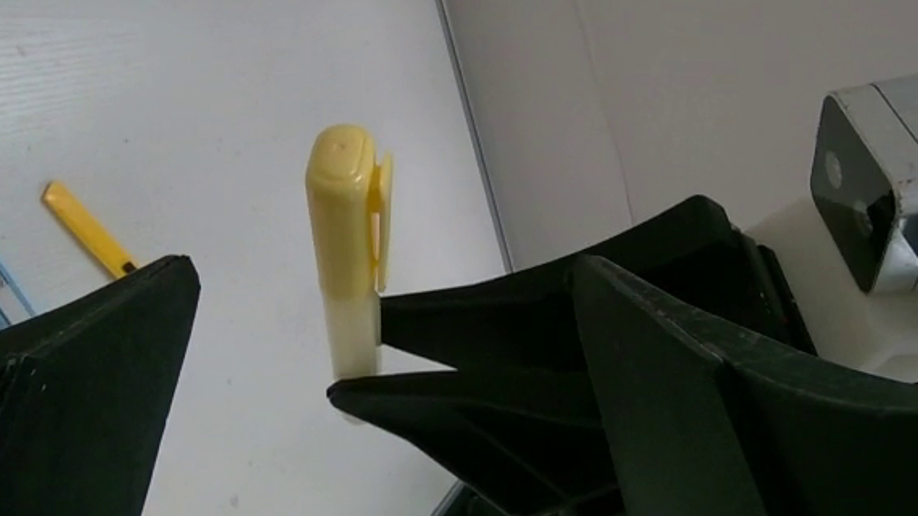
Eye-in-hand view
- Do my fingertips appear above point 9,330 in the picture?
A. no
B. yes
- B.
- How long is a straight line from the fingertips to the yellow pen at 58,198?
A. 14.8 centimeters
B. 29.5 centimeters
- B.
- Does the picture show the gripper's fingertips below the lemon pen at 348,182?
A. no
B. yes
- B.
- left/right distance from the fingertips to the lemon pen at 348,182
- left 0.8 centimeters
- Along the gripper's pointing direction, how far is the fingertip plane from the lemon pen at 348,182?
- 1.1 centimeters
